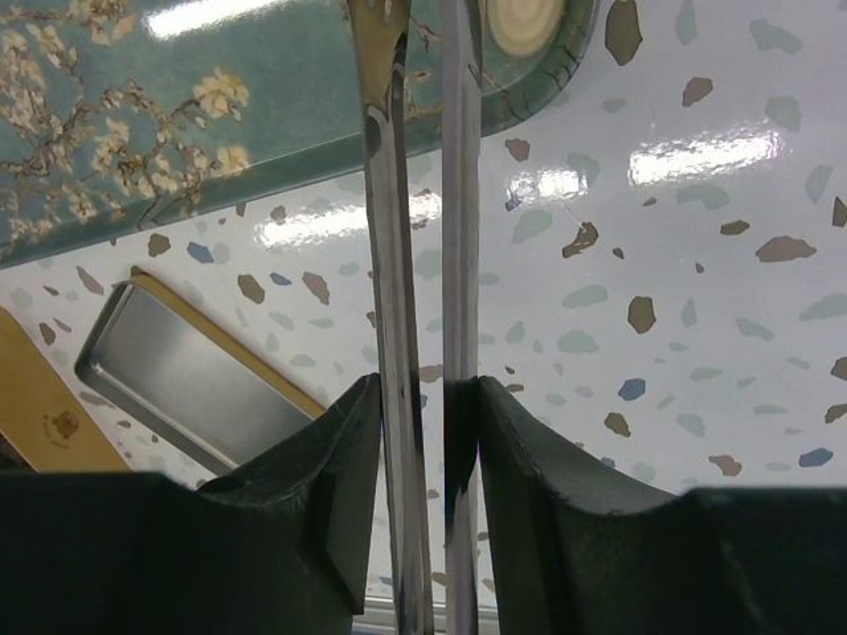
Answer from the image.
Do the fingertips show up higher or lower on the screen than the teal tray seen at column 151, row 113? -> lower
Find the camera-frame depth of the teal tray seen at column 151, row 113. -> 23.4 cm
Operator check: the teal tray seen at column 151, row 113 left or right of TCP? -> left
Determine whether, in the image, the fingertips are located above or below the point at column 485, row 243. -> below
